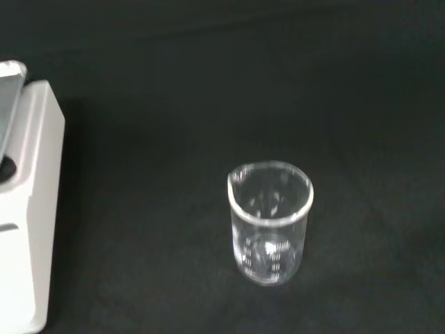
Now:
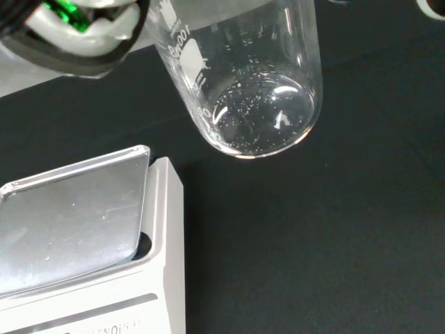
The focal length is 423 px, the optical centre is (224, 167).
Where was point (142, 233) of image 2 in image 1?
[5, 157]
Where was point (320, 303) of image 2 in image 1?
[202, 244]
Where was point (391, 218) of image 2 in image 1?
hidden
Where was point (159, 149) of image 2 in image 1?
[40, 79]
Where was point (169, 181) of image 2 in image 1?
[47, 108]
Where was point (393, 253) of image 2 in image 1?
hidden
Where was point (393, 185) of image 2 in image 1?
[285, 138]
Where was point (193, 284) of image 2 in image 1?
[65, 223]
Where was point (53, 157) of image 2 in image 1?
out of view
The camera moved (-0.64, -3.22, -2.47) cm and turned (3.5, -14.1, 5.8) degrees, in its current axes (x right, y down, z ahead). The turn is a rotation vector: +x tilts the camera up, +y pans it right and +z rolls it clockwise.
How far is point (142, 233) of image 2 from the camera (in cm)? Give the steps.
Match in image 1: (5, 157)
Lens distortion: small
Corrected for the turn = (5, 157) rotated by (-3.5, 14.1, -5.8) degrees = (125, 198)
Disparity in y = 198 − 233 = -35 px
Pixels from centre = 198 − 167 = 31 px
Depth = (focal length × move down − pixels from centre × move ahead) ÷ disparity = (423 × (-3.22) − 31 × (-2.47)) ÷ (-35) = (-1362.06 − (-76.57)) ÷ (-35) = -1285.49 ÷ (-35) = 36.7 cm
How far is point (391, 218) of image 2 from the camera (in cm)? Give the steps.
Match in image 1: hidden, so can't triangulate
Depth ≈ 38.7 cm
